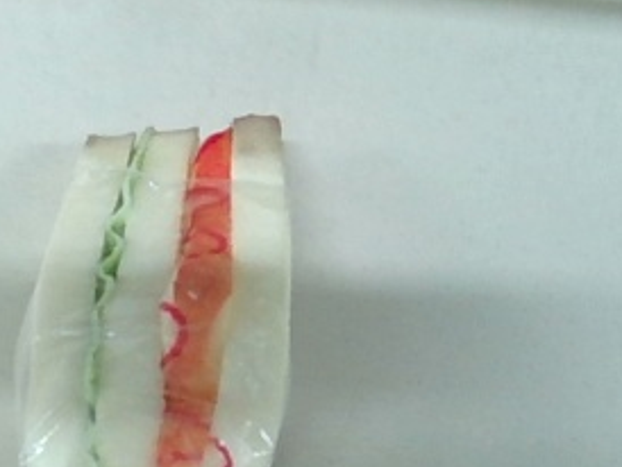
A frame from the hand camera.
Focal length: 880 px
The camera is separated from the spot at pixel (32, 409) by 140mm.
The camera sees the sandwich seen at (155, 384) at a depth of 140mm.
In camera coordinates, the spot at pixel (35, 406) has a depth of 140mm.
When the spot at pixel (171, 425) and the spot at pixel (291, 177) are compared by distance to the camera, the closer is the spot at pixel (171, 425).
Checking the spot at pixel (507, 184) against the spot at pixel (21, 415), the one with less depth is the spot at pixel (21, 415).
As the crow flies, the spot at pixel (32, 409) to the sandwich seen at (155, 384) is 21mm.
